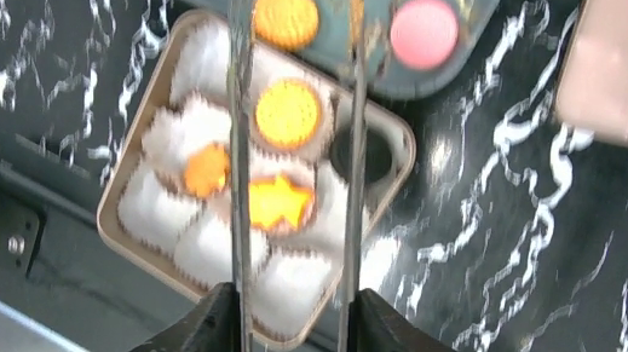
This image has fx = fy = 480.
Which way does the pink cookie at <425, 32> need to move, left or right, to be horizontally centred in the photo? Answer in JSON. -> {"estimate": "left"}
Reply with right or left: which side of the pink cookie at <425, 32> is the orange cookie at <284, 15> on in the image? Answer in JSON. -> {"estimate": "left"}
Moving left or right — which one takes the gripper away from the black cookie at <378, 159>? Answer in JSON. -> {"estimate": "left"}
